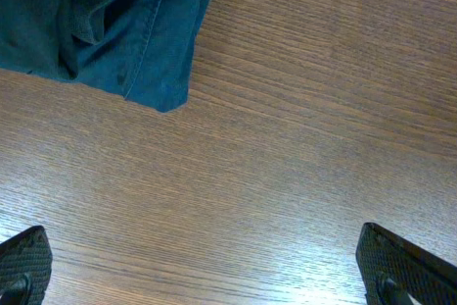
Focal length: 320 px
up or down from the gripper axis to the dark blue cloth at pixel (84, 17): up
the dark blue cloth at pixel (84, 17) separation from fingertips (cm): 12.0
